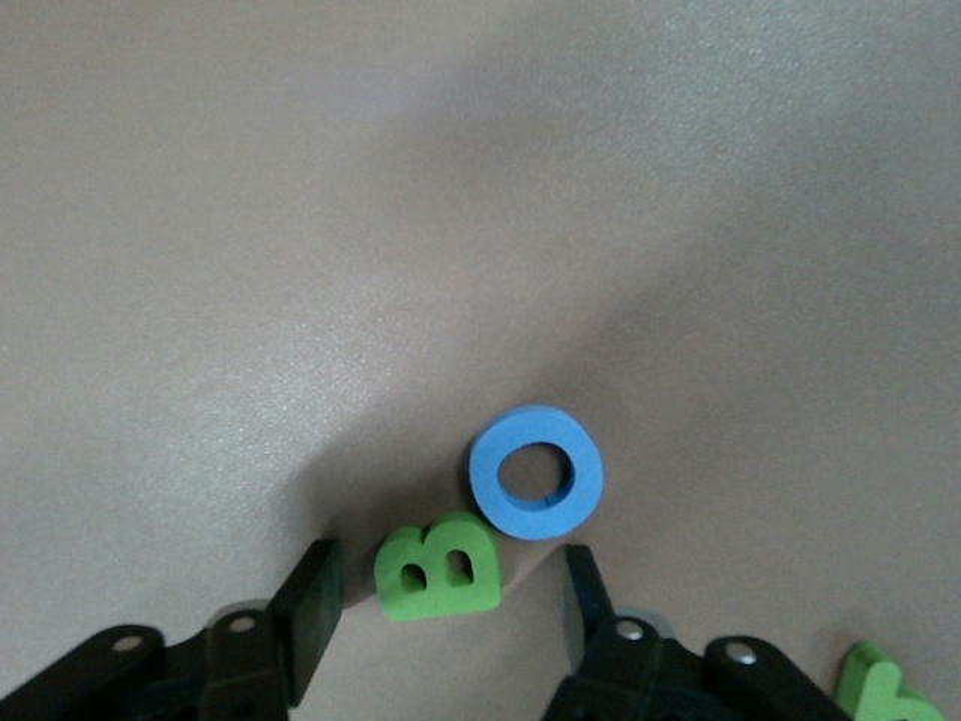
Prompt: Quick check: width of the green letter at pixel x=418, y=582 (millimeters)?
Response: roughly 32mm

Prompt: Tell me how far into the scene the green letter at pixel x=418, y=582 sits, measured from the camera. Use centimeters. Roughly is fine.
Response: roughly 15cm

